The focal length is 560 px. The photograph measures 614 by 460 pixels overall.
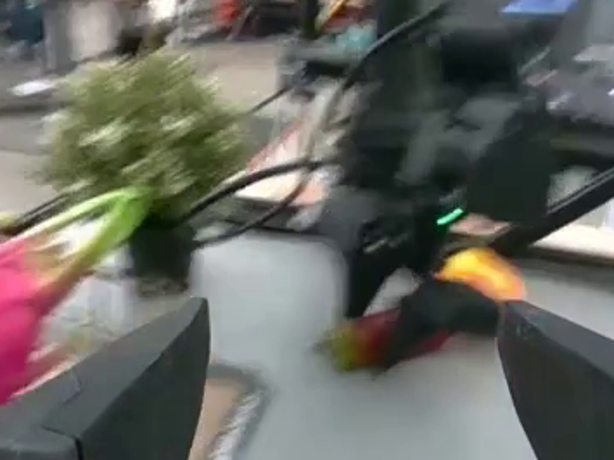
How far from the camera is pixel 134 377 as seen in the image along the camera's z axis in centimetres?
7.1

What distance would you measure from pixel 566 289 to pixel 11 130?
12.174 feet

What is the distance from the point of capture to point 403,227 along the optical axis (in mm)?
399

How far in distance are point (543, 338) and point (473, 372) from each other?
38.6 centimetres

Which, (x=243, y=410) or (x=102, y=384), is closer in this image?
(x=102, y=384)

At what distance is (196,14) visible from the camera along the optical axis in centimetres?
502.3

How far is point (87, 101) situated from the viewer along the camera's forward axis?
0.444 meters

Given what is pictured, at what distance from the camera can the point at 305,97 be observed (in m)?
1.184

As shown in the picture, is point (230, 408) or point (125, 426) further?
point (230, 408)

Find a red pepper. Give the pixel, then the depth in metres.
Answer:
(379, 338), 0.448 metres

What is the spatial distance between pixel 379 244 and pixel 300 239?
0.818 ft

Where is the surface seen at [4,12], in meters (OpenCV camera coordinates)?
(-2.063, -1.479, 3.767)

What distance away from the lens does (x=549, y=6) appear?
115.1cm

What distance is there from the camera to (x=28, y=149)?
3.261 metres

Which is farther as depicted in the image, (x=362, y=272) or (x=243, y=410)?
(x=362, y=272)

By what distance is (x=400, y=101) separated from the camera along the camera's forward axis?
1.312ft

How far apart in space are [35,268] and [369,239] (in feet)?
0.683

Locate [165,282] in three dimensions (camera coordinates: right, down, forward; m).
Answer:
(-0.132, 0.049, 0.520)
